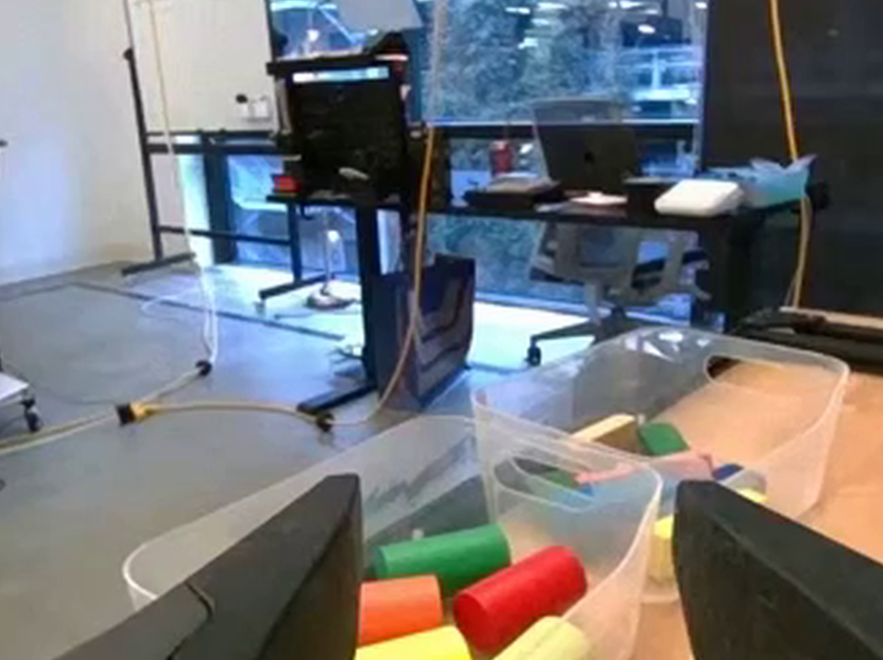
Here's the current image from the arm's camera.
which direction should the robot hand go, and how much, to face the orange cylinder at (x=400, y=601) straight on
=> left: 0.018 metres and down: 0.167 metres
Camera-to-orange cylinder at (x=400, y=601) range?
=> 0.378 metres
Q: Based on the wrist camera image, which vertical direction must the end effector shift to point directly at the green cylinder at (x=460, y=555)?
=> down
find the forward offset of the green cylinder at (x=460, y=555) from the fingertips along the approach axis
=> 0.260 metres
